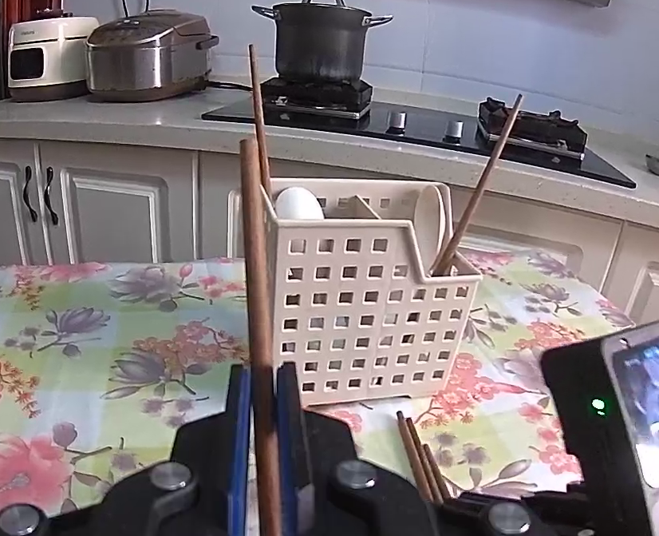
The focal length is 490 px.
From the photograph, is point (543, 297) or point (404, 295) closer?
point (404, 295)

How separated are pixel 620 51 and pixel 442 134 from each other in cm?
71.4

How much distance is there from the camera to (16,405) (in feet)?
0.978

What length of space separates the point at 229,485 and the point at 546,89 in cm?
134.3

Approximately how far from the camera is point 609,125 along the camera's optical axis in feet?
3.820

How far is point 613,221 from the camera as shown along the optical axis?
2.365 ft

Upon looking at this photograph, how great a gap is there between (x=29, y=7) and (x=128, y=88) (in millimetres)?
744

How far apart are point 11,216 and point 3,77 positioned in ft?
2.163

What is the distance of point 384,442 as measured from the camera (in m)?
0.327

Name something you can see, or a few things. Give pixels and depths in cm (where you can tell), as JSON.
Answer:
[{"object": "pot", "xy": [323, 38], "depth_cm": 89.5}, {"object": "brown wooden chopstick", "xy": [255, 252]}, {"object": "cream perforated caddy", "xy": [370, 310], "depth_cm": 31.6}]

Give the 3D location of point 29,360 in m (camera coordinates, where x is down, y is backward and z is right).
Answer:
(0.078, -0.345, -0.244)

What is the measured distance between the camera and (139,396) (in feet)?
1.094

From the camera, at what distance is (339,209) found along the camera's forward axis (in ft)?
1.181

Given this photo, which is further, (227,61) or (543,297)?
(227,61)

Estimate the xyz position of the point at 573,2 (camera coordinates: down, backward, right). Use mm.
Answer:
(-681, -1048, 667)

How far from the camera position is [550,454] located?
0.323 meters

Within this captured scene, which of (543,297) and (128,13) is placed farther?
(128,13)

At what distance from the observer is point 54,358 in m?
0.354
